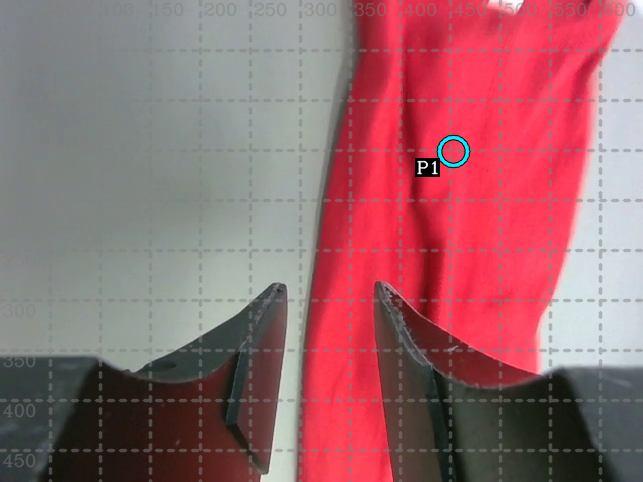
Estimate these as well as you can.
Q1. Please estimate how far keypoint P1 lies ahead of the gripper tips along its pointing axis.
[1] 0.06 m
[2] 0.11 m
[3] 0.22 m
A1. [2]

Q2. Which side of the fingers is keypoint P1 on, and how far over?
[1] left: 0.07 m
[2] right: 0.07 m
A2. [2]

